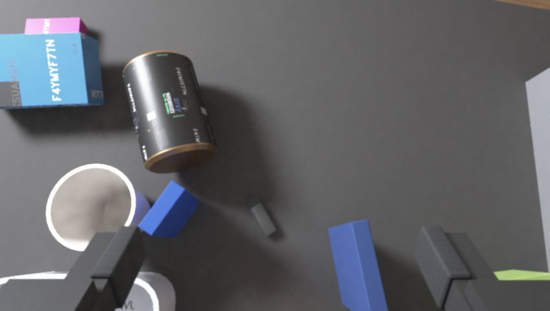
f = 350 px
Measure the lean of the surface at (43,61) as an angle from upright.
Roughly 69°.
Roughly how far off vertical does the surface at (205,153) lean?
Roughly 0°.
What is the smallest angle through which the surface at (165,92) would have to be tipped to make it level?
Roughly 9°.
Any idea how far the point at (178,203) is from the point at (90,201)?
Roughly 0.106 metres.
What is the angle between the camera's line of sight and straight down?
Roughly 15°.
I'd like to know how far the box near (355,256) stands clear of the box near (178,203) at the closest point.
Roughly 0.142 metres.
